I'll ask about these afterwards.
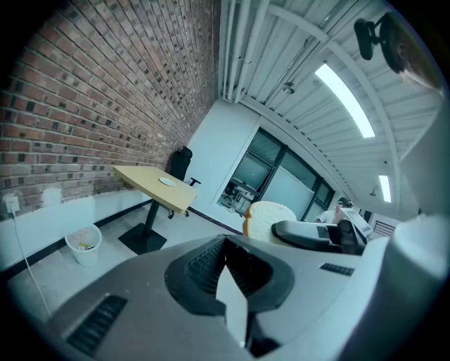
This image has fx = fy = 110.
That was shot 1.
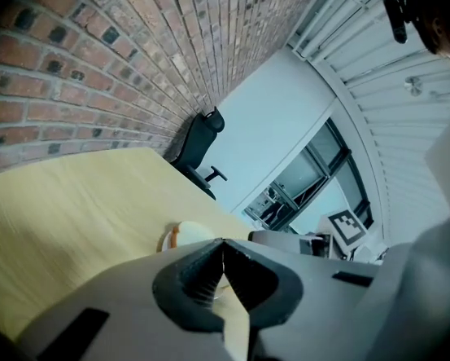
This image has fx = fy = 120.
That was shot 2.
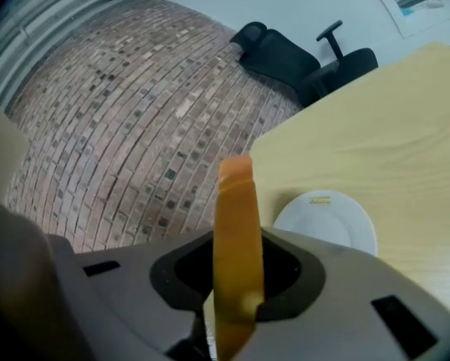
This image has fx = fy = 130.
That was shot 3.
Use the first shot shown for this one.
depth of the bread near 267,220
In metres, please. 0.14 m
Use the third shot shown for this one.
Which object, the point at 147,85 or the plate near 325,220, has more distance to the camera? the point at 147,85
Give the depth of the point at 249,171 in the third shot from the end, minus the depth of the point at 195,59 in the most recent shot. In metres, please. 2.08 m
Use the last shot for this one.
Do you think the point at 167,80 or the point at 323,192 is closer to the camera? the point at 323,192
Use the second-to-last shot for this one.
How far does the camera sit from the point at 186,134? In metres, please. 1.17 m
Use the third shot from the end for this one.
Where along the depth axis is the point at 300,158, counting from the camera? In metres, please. 2.70 m
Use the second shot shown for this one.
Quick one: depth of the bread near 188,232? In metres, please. 0.25 m
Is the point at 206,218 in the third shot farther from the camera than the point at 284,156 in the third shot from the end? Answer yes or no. no
